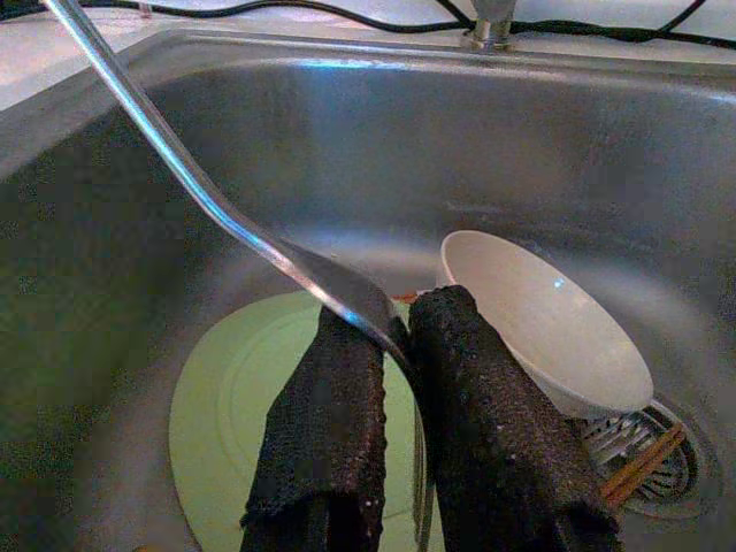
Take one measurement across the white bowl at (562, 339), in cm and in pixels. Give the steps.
Real span ≈ 15.6 cm
Endpoints: (458, 231), (631, 411)
Span in the image = √((631 - 458)² + (411 - 231)²) = 250 px
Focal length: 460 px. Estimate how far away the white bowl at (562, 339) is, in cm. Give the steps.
Distance from the camera = focal length · real span / span in the image = 460 · 15.6 / 250 = 28.7 cm
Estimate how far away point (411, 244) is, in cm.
40.3
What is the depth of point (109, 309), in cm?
26.8
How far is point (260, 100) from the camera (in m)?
0.333
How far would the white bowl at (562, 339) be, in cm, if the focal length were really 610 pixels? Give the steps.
Distance from the camera = focal length · real span / span in the image = 610 · 15.6 / 250 = 38.1 cm
